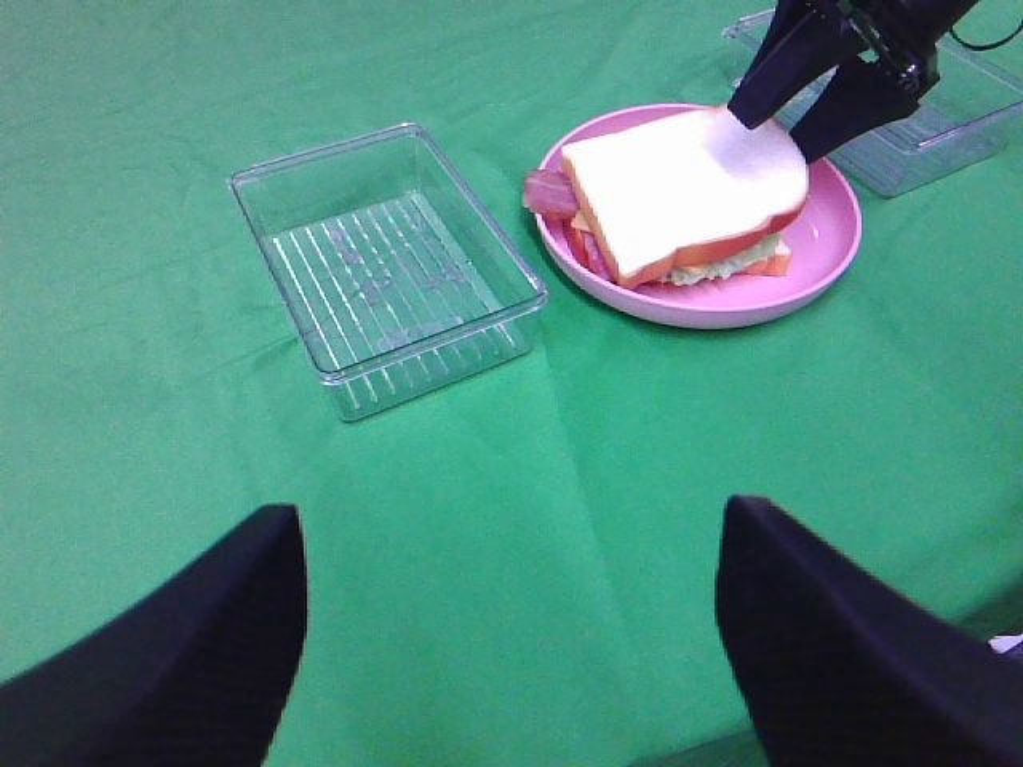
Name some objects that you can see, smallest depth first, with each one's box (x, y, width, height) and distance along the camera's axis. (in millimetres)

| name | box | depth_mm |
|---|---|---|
| clear plastic container | [230, 123, 317, 297] | 506 |
| pink plate | [537, 104, 325, 225] | 517 |
| clear plastic container | [722, 10, 301, 187] | 623 |

